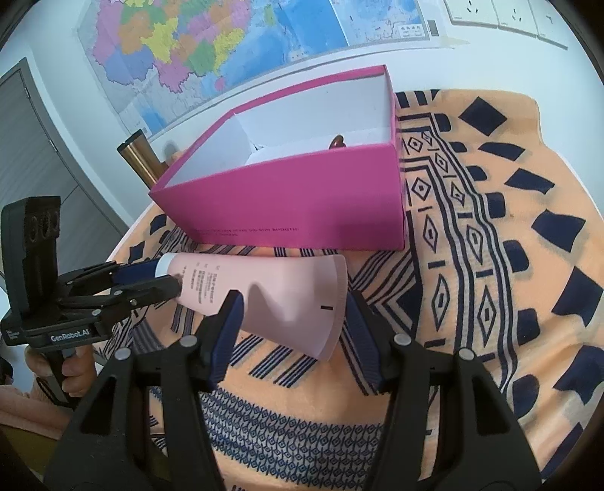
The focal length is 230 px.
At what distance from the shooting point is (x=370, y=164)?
5.19 inches

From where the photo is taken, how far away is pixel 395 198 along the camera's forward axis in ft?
0.476

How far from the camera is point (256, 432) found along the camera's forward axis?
0.396 feet

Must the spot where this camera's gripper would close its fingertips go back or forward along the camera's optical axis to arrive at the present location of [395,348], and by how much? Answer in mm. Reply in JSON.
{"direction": "back", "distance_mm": 61}

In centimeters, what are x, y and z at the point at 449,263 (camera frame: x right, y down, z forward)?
(12.6, 2.1, 15.5)

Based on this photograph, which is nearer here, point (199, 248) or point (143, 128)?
point (199, 248)

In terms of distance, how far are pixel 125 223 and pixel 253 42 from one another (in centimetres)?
143.8

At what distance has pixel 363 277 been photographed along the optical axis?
0.186m

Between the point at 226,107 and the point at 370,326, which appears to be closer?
the point at 370,326

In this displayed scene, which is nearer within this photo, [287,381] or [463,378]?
[463,378]

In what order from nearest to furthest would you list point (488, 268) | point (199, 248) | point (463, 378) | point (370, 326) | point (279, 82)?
point (463, 378)
point (370, 326)
point (488, 268)
point (199, 248)
point (279, 82)

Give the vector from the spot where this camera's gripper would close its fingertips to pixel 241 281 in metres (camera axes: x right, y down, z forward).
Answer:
(-0.033, -0.009, 0.011)

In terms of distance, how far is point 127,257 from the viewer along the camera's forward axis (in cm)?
40.4

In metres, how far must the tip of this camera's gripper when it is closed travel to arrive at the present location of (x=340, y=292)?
0.027

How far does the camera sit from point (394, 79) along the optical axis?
0.279m

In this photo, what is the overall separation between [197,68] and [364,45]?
346mm

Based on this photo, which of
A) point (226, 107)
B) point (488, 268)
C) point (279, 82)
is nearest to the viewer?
point (488, 268)

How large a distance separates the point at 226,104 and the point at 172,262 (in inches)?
15.99

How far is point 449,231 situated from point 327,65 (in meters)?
0.319

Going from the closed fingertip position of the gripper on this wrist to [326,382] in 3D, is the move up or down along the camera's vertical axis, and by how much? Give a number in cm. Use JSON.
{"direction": "down", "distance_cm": 6.4}

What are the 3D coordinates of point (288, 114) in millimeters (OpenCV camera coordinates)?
(-7, -210, 359)

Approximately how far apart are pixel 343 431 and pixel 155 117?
30.27 inches

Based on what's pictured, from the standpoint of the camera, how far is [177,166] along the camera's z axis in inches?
11.75

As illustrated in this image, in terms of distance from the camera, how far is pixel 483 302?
12.2 centimetres

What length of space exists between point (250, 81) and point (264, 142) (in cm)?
13.4

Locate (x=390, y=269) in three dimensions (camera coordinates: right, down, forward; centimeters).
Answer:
(8.1, 2.6, 17.9)

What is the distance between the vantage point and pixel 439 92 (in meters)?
0.243
